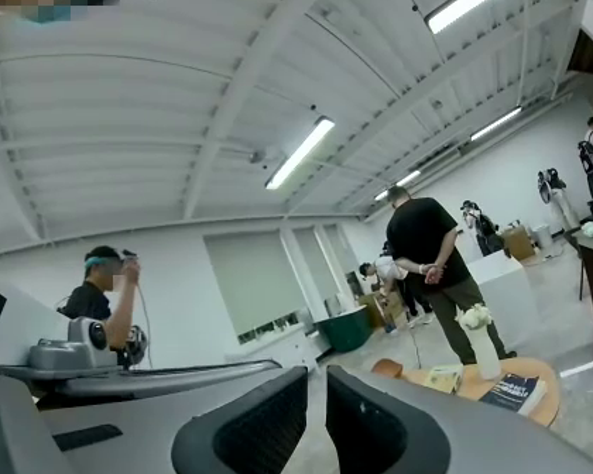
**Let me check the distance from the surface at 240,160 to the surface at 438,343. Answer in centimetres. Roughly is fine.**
Roughly 320cm

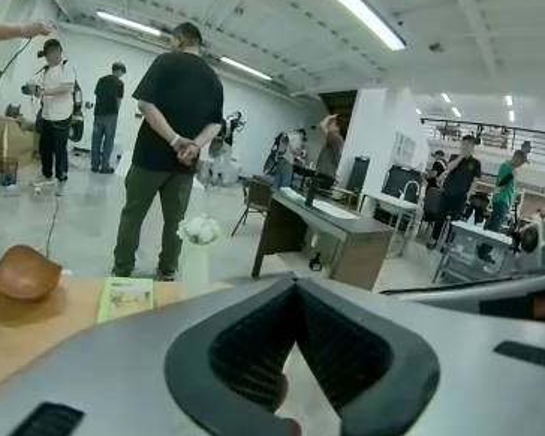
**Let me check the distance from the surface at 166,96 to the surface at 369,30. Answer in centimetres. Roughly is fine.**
Roughly 275cm

